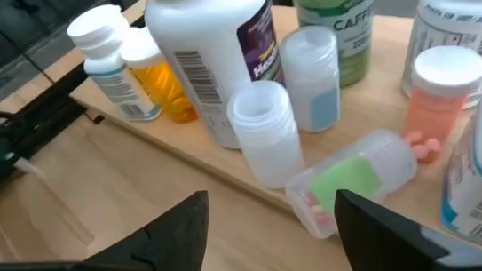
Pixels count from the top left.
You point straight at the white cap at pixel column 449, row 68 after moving 2.9 inches right and 1.8 inches up.
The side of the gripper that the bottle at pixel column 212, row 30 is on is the left.
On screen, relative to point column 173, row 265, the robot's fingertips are higher.
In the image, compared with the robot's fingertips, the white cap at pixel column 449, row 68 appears higher.
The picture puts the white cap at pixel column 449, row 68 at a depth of 4.7 inches.
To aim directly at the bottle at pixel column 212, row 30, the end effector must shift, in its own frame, up.
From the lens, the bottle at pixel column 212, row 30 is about 5.0 inches away.
